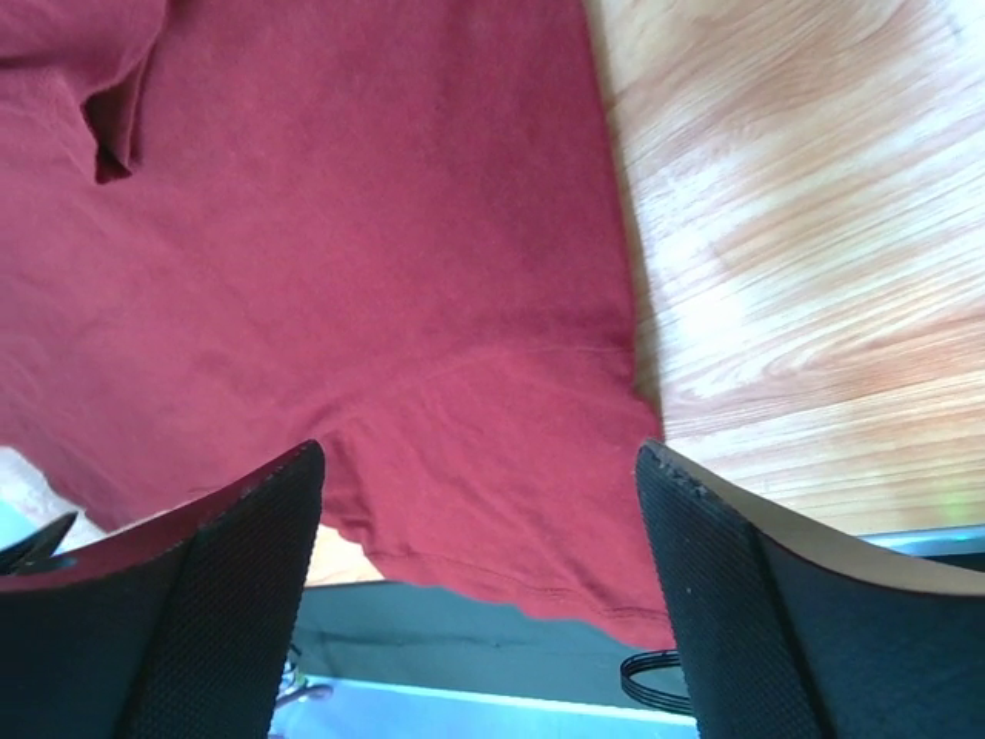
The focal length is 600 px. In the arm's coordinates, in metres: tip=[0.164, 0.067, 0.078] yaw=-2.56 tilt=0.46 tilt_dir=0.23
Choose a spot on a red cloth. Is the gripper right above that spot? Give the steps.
Red cloth: pixel (357, 250)
Going straight down, the gripper lands at: (564, 314)
Error right in the image ≈ -0.078 m
Error up in the image ≈ 0.006 m
Image right, in the arm's axes = (cos(yaw), sin(yaw)) = (cos(-2.56), sin(-2.56)) = (-0.836, -0.549)
Image up, in the arm's axes = (-sin(yaw), cos(yaw)) = (0.549, -0.836)
Move = error right × image right + error up × image up = -0.078 × (-0.836, -0.549) + 0.006 × (0.549, -0.836) = (0.069, 0.038) m
New position = tip + move = (0.164, 0.067) + (0.069, 0.038) = (0.233, 0.105) m
Length of the move = √(0.069² + 0.038²) = 0.079 m
Lined up (within 0.02 m)? 0.079 ≥ 0.02, so no
